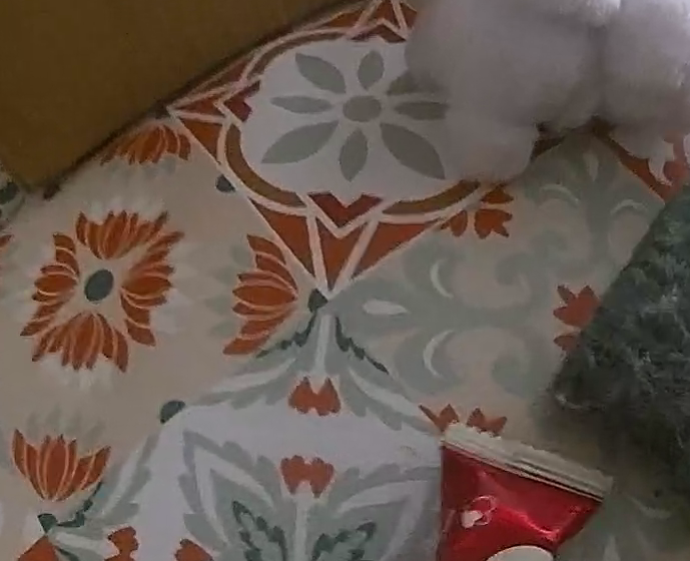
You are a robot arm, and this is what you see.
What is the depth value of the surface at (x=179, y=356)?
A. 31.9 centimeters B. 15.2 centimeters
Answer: B
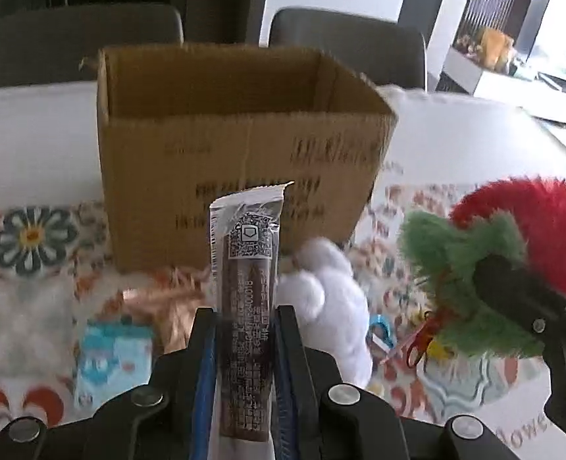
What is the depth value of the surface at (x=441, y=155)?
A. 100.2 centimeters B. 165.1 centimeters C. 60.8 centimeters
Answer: C
